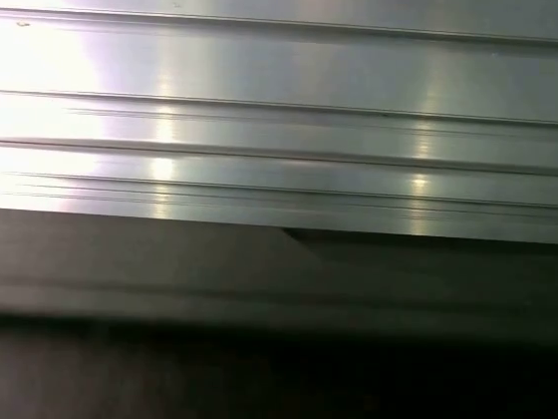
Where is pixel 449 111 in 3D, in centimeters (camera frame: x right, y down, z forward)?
(8.4, -4.9, 19.7)

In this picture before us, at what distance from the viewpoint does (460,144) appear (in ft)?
0.682

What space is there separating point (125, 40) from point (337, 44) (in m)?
0.102

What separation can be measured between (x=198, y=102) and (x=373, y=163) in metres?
0.097

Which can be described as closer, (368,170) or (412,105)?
(412,105)

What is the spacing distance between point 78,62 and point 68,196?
0.073 m

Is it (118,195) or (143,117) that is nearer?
(143,117)

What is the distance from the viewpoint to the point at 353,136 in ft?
0.673

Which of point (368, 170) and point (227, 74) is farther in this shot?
point (368, 170)

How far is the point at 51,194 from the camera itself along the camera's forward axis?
21.5 cm

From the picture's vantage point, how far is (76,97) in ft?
0.633

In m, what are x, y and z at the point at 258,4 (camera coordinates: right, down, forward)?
(-0.010, -0.097, 0.186)

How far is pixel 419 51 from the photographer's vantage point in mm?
190

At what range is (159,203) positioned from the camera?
0.221m

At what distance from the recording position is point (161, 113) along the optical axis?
0.647 feet

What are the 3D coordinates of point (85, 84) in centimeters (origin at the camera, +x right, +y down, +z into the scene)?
(-9.5, -6.2, 19.0)

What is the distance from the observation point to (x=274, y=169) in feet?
0.699

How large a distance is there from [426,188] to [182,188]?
0.443 feet

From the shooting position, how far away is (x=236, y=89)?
192 mm

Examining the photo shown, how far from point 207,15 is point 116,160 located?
0.087m

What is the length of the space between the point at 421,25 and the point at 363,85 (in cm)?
3.9
